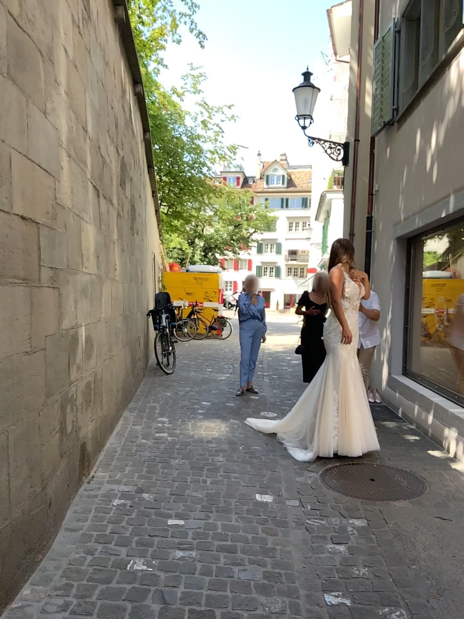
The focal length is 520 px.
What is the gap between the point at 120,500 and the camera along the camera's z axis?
311 centimetres

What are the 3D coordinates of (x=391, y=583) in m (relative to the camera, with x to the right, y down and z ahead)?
(0.73, 1.26, 2.38)

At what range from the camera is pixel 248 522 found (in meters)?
2.94

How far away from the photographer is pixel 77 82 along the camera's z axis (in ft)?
11.0

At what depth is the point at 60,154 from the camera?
2.87 meters

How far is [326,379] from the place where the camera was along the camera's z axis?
4.40m

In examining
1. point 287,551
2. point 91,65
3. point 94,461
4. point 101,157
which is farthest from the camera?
point 101,157

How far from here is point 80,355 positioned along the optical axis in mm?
3354

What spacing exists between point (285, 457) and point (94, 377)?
1638 mm

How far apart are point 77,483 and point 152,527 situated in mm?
688

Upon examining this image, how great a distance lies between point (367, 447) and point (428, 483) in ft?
2.00

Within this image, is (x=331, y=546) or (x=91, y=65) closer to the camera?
(x=331, y=546)

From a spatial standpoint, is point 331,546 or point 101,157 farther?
point 101,157

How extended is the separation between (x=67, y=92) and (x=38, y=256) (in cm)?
121

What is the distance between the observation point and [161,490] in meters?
3.30

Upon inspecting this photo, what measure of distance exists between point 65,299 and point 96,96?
1.98 metres

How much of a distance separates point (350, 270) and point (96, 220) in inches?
80.5

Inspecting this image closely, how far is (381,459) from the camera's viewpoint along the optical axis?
4125 mm

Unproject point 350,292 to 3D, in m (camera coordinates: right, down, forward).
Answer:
(0.95, -0.12, 4.18)

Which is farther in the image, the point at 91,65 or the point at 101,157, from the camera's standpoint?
the point at 101,157

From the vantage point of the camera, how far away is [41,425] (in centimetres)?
250

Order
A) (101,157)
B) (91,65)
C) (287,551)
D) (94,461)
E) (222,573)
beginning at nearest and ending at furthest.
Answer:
1. (222,573)
2. (287,551)
3. (94,461)
4. (91,65)
5. (101,157)

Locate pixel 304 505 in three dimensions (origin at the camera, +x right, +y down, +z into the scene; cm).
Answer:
(44, 122, 322)
